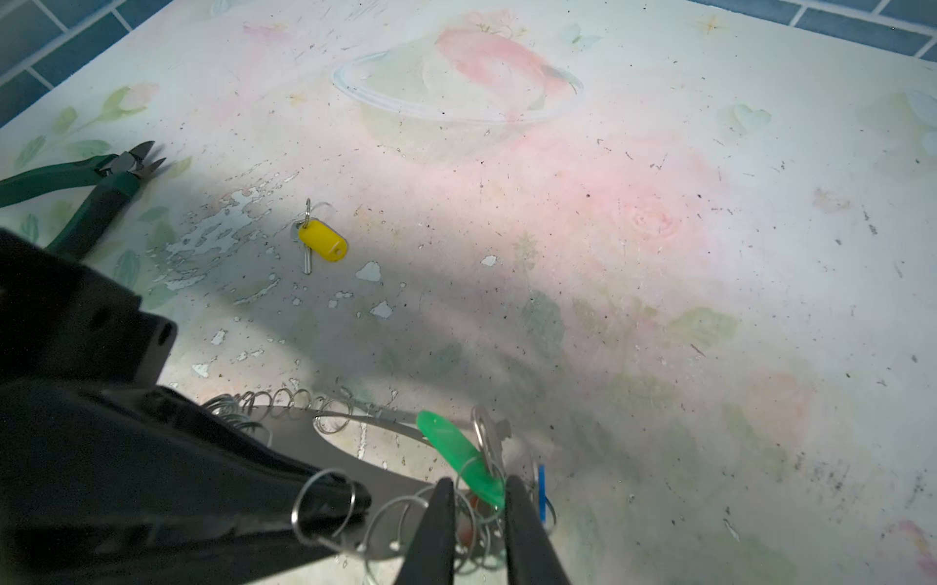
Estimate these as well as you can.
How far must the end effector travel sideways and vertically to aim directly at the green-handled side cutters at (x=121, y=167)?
left 33.4cm / up 5.7cm
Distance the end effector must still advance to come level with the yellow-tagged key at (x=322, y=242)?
21.3cm
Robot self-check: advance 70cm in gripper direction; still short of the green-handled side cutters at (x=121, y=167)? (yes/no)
no
